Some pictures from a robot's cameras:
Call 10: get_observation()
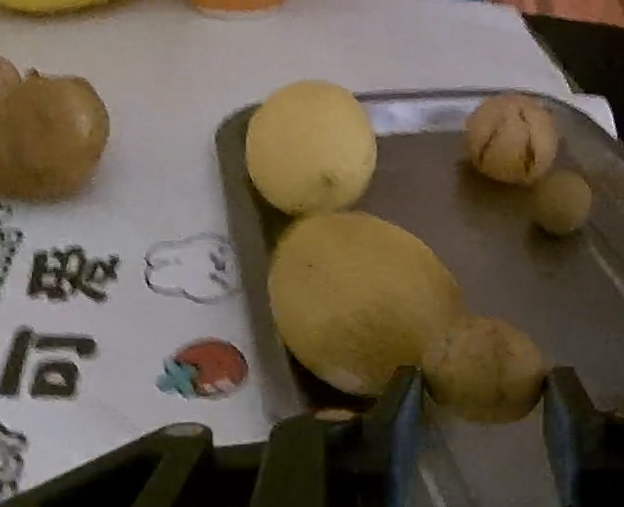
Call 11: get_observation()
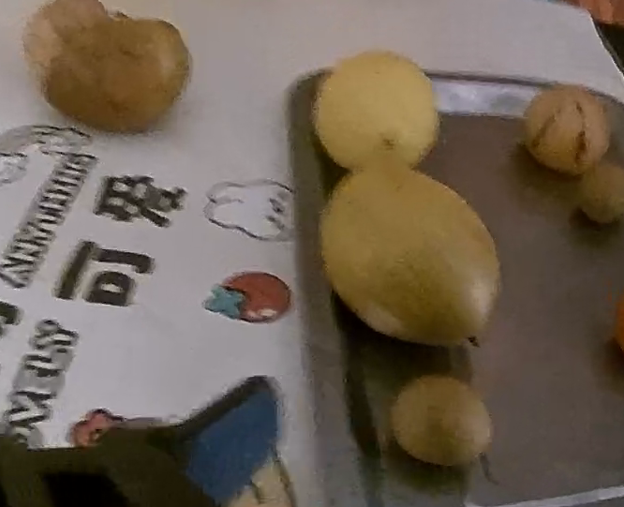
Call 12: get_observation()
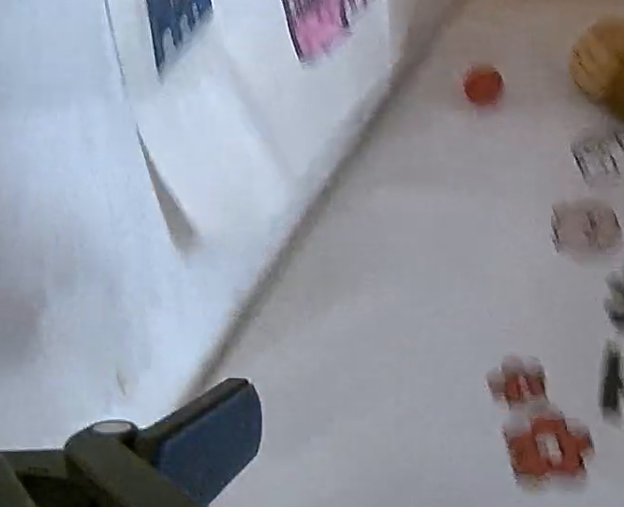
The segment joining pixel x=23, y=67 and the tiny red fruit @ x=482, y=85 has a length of 29.5 cm.
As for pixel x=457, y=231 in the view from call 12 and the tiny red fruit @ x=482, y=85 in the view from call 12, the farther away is the tiny red fruit @ x=482, y=85 in the view from call 12.
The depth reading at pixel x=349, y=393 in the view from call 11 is 21.1 cm.
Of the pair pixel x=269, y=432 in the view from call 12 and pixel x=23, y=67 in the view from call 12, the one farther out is pixel x=269, y=432 in the view from call 12.
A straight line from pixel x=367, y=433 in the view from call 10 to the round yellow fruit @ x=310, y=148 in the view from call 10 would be 17.9 cm long.
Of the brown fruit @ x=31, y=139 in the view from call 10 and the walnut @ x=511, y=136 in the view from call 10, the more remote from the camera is the walnut.
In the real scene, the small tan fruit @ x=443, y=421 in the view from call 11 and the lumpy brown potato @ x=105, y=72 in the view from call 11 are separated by 20.6 cm, point to point.
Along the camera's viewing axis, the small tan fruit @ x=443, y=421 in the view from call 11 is 19.3 cm out.
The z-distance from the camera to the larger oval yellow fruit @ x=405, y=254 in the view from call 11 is 21.8 cm.
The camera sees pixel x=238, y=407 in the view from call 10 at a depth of 21.8 cm.
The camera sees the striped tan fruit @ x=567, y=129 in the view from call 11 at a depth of 31.8 cm.
